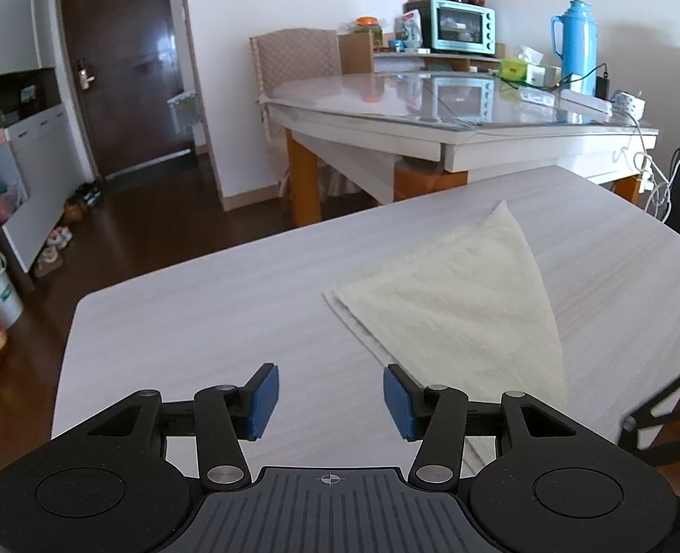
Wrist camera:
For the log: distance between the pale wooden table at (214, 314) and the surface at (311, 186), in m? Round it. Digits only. 0.9
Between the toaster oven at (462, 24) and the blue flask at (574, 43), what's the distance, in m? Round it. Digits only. 1.0
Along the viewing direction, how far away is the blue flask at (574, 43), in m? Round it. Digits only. 0.7
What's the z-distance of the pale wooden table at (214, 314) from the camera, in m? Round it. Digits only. 0.3
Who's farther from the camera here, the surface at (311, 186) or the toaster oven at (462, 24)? toaster oven at (462, 24)
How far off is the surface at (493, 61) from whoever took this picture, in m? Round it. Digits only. 1.7
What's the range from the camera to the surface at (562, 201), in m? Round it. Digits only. 0.5
